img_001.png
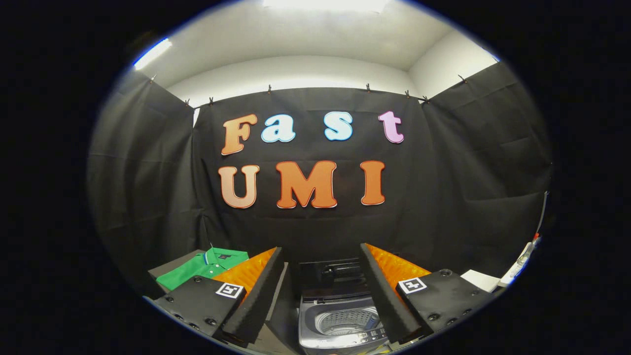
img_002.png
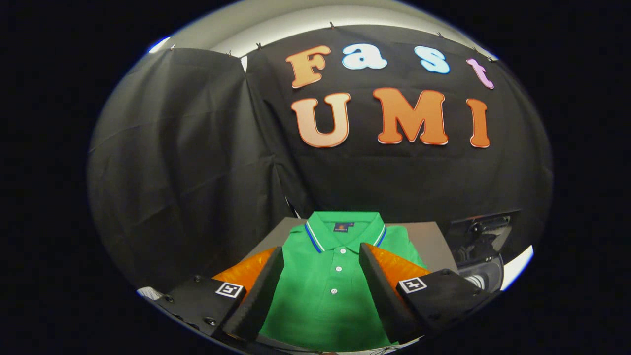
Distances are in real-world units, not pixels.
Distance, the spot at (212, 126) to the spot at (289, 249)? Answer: ~26.9 inches
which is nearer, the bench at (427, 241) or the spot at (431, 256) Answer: the spot at (431, 256)
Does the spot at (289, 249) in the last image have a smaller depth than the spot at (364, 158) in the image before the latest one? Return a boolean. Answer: true
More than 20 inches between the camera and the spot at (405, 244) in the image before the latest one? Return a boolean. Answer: true
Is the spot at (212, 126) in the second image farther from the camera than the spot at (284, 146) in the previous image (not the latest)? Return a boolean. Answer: false
